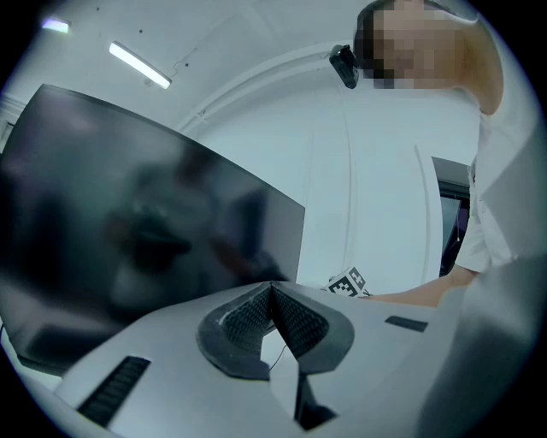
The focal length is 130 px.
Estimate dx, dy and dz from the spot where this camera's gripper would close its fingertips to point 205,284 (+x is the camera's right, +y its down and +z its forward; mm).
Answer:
(-103, 41, 52)

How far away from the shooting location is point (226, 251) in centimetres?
19.0

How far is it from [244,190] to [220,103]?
220.2 cm

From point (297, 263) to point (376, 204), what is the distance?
0.658 meters

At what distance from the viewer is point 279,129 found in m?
1.191

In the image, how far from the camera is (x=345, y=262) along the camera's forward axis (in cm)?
68.3

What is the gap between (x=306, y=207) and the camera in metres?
0.884

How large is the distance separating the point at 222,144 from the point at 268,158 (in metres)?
1.023

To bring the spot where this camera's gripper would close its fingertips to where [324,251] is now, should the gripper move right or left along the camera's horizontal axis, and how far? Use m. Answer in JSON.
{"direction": "right", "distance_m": 0.319}

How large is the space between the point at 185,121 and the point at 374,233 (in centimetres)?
315.8

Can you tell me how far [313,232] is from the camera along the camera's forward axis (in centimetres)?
82.4

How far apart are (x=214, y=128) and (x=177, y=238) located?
270.9cm

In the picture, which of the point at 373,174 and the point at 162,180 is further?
the point at 373,174

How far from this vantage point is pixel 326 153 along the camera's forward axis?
880 millimetres

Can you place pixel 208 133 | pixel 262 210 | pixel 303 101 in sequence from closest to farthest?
pixel 262 210 < pixel 303 101 < pixel 208 133

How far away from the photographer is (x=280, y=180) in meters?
1.046

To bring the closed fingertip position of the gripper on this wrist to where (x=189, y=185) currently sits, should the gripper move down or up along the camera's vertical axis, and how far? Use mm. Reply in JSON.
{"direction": "up", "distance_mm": 96}

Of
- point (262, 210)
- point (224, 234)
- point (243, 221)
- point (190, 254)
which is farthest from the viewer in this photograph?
point (262, 210)

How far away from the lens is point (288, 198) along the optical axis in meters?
0.319

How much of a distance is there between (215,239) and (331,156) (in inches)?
38.99

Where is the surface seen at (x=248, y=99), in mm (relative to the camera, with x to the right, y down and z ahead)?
(-397, -2022, 1721)

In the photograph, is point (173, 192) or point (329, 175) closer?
point (173, 192)

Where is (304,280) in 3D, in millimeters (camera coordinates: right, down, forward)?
(214, 401, 782)

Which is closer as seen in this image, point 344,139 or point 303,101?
point 344,139

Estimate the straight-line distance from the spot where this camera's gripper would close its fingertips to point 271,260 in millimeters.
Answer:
170

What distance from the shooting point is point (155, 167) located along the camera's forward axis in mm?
113

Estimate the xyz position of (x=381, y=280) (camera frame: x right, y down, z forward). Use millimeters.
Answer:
(617, 346, 558)
